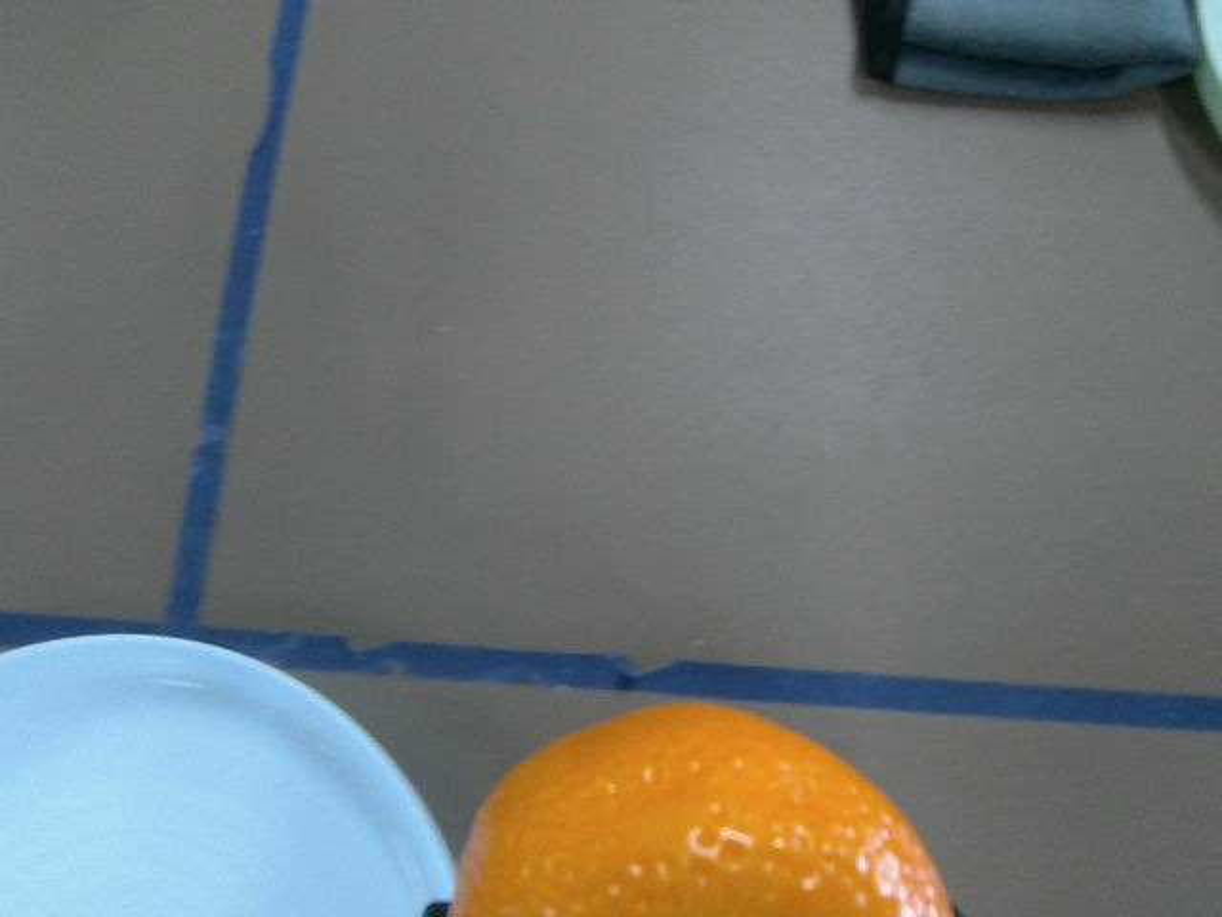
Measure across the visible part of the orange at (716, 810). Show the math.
Real size ~ 7.8 cm
Edge pixels: (482, 810), (900, 810)
Size in the image = 900 - 482 = 418 px
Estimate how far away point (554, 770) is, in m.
0.163
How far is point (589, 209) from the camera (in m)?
0.289
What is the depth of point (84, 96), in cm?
29.8
